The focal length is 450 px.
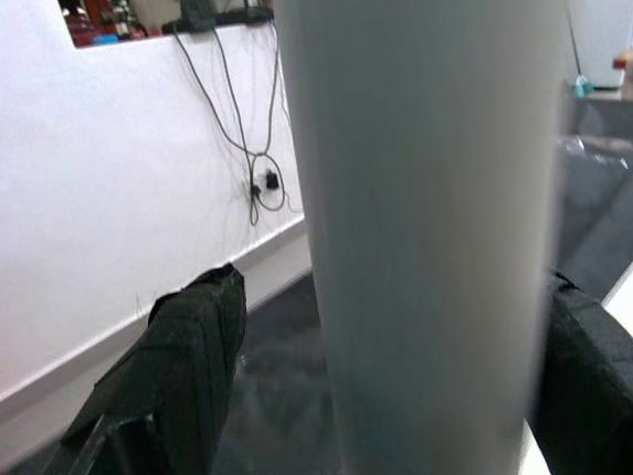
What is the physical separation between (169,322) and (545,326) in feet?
0.212

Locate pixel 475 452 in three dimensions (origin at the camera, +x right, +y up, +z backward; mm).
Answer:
(26, -35, -71)

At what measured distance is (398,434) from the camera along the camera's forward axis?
0.072m

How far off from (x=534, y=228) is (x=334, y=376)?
4.1 cm

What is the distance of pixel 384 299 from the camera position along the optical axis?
0.207 ft

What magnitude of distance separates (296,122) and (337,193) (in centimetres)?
1.3

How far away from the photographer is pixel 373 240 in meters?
0.061

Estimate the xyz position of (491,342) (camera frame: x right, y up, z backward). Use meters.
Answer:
(0.025, -0.015, -0.063)

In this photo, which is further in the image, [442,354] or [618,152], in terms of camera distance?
[618,152]

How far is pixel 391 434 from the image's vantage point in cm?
7.3

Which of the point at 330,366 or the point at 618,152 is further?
the point at 618,152

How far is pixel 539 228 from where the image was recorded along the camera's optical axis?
60 mm

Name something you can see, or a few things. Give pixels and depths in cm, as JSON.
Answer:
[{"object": "leg", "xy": [428, 230], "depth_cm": 5.8}]

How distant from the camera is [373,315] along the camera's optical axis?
6.5 centimetres

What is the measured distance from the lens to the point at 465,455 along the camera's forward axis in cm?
7.1

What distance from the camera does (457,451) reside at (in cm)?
7.1
